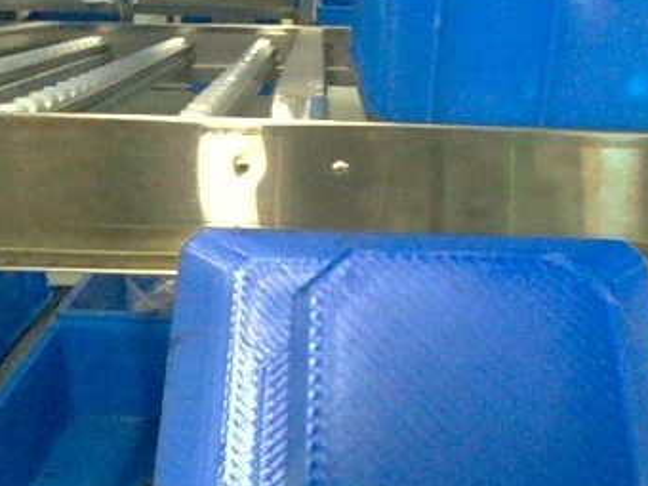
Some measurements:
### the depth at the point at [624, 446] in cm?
6.0 cm.

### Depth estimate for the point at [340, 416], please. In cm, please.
6.1 cm.

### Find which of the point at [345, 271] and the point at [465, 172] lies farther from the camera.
The point at [465, 172].

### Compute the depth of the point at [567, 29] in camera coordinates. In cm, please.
43.3 cm.

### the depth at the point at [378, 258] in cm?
6.6 cm.

